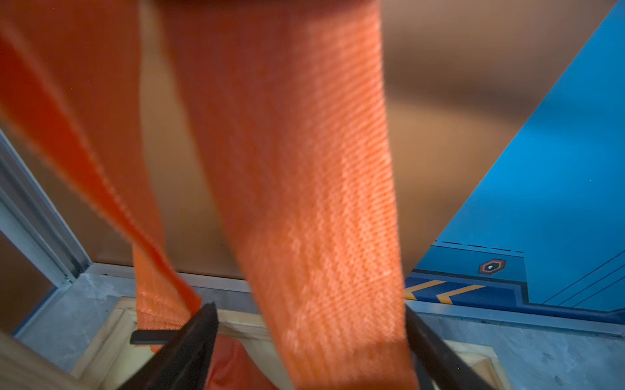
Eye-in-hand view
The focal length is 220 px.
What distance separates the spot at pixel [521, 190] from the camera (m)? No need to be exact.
0.29m

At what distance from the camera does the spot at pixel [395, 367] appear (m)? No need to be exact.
0.08m

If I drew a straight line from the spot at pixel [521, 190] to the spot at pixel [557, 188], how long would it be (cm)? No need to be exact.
5cm

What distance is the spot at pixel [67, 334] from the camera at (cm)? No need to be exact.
31cm

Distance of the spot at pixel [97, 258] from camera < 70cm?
yes

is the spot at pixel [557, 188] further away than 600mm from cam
no

